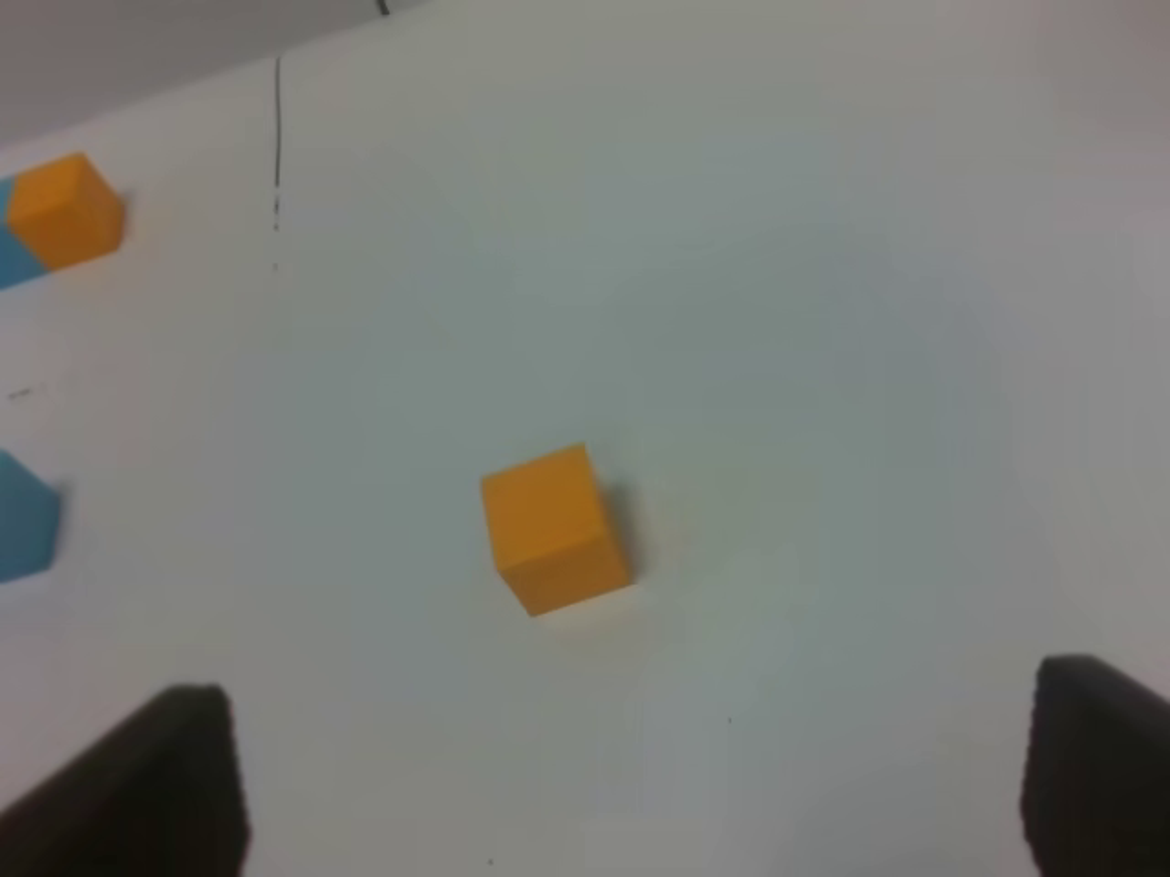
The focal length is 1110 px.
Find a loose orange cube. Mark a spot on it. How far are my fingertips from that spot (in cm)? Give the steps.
Where the fingertips would meet: at (611, 717), depth ≈ 12.0 cm
Loose orange cube: at (553, 530), depth ≈ 37.8 cm
Ahead = object depth - fingertip depth = 37.8 - 12.0 = 25.8 cm
Right of the fingertips ≈ -1.5 cm
Down from the fingertips ≈ 0.1 cm
Straight-line distance = √(ahead² + right² + down²) = √(25.8² + (-1.5)² + 0.1²) = 25.8 cm
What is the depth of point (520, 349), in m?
0.498
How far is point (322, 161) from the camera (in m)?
0.612
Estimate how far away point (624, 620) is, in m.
0.405
